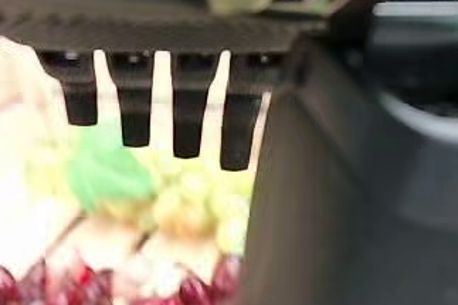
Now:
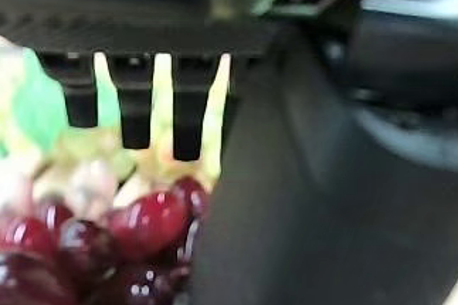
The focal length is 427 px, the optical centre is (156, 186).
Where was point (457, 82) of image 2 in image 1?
on the gripper
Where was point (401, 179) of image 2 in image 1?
on the gripper
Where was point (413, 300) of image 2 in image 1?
on the gripper
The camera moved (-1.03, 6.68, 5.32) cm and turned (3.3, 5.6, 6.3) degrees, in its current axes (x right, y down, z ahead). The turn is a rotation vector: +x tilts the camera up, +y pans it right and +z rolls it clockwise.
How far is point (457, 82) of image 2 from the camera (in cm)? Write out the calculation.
Match in image 1: it moves with the camera, so can't triangulate
Depth by eye ≈ 5.2 cm
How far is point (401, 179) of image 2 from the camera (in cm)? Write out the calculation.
Match in image 1: it moves with the camera, so can't triangulate
Depth by eye ≈ 4.7 cm
